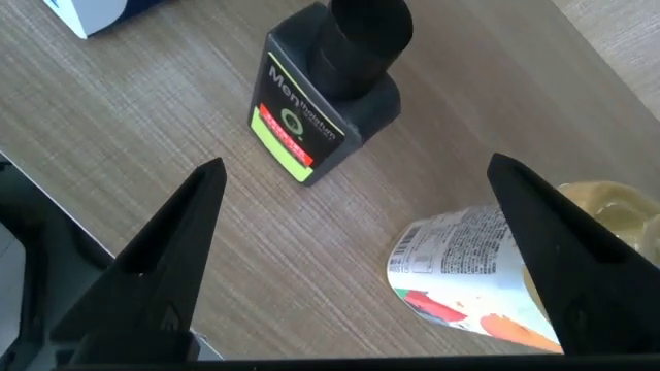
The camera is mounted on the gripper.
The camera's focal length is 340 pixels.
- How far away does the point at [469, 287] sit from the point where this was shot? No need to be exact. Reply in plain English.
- In this image, the depth of the point at [469, 287] is roughly 14 centimetres.
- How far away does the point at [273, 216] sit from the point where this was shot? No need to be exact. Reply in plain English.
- In this image, the depth of the point at [273, 216] is roughly 22 centimetres.
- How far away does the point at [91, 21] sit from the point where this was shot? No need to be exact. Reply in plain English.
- In this image, the depth of the point at [91, 21] is roughly 20 centimetres.
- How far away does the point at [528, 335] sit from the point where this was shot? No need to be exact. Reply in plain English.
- In this image, the depth of the point at [528, 335] is roughly 13 centimetres.
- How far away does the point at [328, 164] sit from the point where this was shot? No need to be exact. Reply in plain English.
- In this image, the depth of the point at [328, 164] is roughly 18 centimetres.
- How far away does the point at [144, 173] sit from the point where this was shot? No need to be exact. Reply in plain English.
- In this image, the depth of the point at [144, 173] is roughly 20 centimetres.
